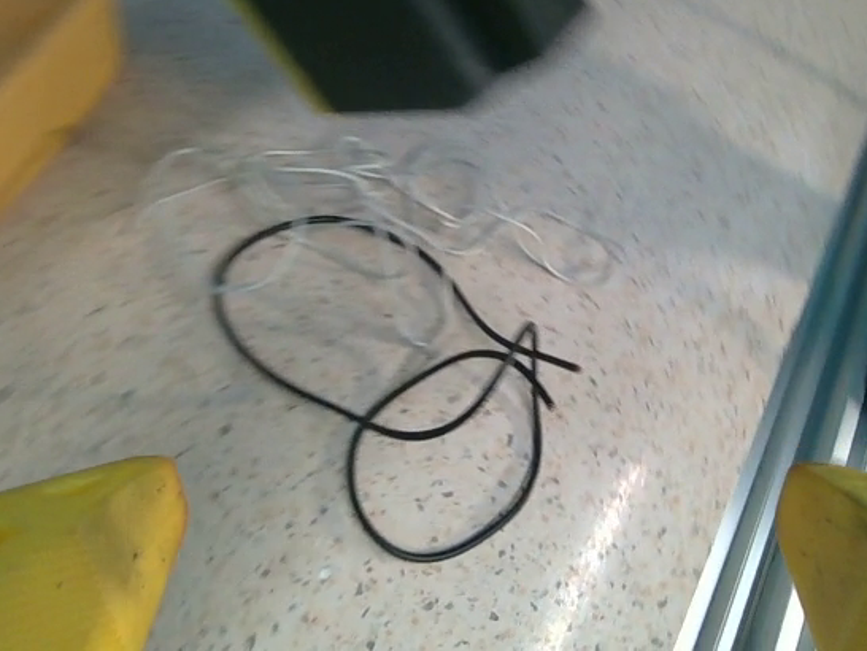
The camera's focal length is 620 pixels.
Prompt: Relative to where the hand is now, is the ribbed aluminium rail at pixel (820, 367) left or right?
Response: right

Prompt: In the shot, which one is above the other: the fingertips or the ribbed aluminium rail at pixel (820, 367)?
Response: the ribbed aluminium rail at pixel (820, 367)

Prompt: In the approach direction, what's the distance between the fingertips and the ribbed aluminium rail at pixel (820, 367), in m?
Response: 0.194 m

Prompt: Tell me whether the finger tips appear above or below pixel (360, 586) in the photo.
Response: above

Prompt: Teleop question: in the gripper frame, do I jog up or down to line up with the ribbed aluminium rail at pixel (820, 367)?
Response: down

